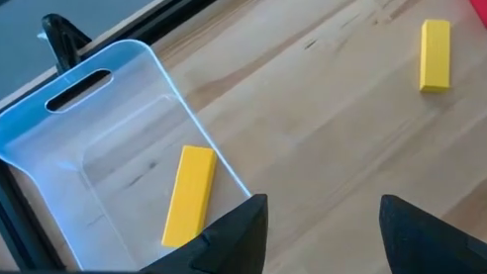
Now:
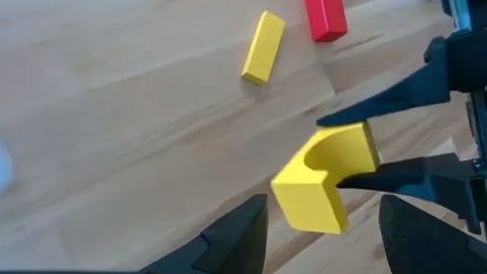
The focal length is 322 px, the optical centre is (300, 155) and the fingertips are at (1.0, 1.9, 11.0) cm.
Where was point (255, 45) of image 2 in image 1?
[425, 56]
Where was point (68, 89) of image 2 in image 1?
[284, 147]
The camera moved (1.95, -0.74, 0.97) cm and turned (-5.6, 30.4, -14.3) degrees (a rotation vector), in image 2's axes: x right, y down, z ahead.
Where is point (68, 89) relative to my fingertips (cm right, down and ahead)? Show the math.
Same point in image 1: (284, 147)
Lens distortion: small, but the parallax is too slight for a reliable depth
Depth by eye ≈ 24.9 cm
Right of the camera ≈ -18.1 cm
Down from the camera ≈ -5.2 cm
Offset = (right, down, depth) − fingertips = (-18.1, -5.2, 24.9) − (1.0, 1.9, 11.0) = (-19.1, -7.1, 13.9) cm
Would closing now pinch that exact spot? no
